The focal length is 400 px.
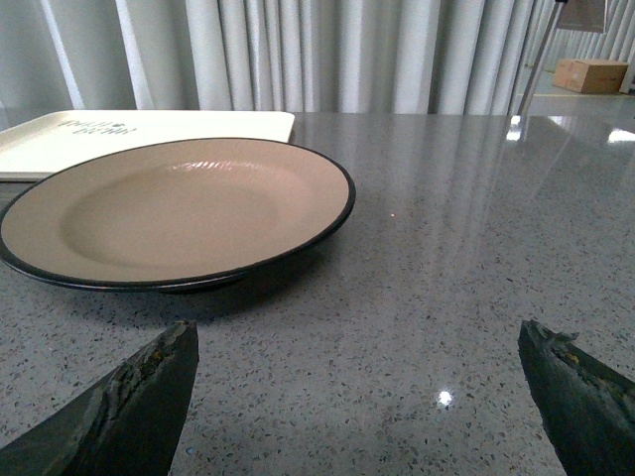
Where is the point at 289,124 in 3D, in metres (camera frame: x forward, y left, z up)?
(0.556, 0.040, 0.167)

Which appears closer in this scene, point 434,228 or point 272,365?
point 272,365

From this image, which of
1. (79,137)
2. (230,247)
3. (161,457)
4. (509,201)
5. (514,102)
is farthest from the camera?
(514,102)

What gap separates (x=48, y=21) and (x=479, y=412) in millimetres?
792

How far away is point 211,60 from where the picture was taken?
25.02 inches

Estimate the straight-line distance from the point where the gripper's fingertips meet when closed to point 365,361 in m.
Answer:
0.107

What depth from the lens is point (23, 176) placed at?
1.317 feet

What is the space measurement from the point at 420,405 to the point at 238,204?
0.653 ft

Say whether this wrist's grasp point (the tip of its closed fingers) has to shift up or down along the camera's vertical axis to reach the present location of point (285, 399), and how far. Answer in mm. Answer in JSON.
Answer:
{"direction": "down", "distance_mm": 49}

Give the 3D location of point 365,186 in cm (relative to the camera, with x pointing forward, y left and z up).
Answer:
(39.5, -4.8, 5.6)

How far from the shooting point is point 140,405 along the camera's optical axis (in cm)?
7.3

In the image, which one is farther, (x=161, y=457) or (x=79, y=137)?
(x=79, y=137)

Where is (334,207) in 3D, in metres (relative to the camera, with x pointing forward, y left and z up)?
(0.246, -0.011, 0.022)

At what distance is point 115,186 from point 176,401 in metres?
0.263

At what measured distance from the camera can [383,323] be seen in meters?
0.223

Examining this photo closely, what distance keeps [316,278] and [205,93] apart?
524mm

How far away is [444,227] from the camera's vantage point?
12.79 inches

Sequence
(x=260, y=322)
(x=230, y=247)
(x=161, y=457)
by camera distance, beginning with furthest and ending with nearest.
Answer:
(x=230, y=247) > (x=260, y=322) > (x=161, y=457)

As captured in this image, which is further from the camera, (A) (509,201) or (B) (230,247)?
(A) (509,201)

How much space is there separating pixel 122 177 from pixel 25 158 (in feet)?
0.818

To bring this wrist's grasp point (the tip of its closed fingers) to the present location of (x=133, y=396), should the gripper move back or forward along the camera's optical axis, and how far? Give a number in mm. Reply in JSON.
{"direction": "back", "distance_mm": 30}

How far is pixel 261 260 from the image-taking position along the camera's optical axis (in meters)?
0.195

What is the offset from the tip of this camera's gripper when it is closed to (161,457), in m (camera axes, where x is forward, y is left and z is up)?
(-0.018, 0.041, -0.023)

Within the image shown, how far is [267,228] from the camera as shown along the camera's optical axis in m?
0.277

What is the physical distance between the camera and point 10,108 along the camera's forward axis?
0.693 m

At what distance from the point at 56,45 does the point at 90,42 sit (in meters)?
0.053

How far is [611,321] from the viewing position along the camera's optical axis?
22.6cm
